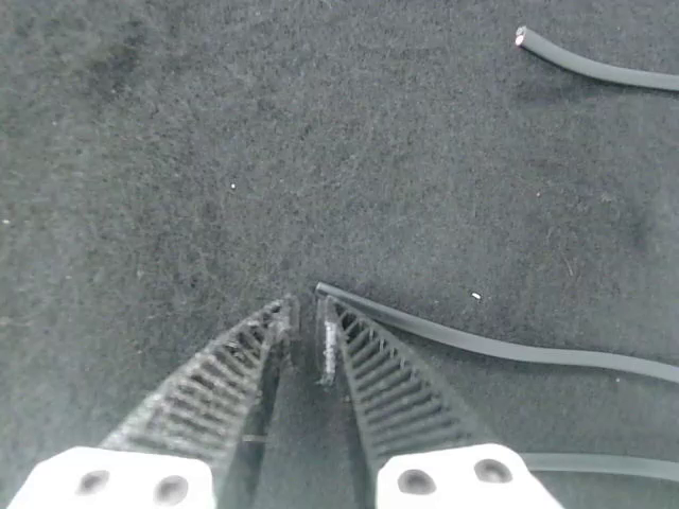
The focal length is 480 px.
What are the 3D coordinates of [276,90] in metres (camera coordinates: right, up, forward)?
(-0.017, 0.046, 0.142)

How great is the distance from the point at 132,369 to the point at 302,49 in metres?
0.103

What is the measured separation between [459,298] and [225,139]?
0.086 meters

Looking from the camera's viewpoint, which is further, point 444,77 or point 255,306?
point 444,77

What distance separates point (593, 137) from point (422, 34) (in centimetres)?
6.8

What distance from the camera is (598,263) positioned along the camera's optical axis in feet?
0.527

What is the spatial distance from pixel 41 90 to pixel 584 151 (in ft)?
0.552

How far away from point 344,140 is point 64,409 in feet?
0.346

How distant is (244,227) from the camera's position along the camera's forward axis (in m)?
0.135

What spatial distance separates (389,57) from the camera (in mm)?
156

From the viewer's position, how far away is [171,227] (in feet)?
0.434

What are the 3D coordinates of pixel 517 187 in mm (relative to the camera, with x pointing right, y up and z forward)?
(60, 20, 158)

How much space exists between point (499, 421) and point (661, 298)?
7.0 cm

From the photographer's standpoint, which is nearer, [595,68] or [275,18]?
[275,18]

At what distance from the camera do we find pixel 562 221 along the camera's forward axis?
16.0 centimetres

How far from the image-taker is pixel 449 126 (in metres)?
0.157

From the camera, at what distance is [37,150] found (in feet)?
0.437

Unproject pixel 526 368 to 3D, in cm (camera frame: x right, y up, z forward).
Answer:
(6.2, -3.9, 15.5)

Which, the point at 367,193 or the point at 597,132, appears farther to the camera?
the point at 597,132

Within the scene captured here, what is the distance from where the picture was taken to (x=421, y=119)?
0.156 meters

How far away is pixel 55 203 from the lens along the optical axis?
5.17 inches
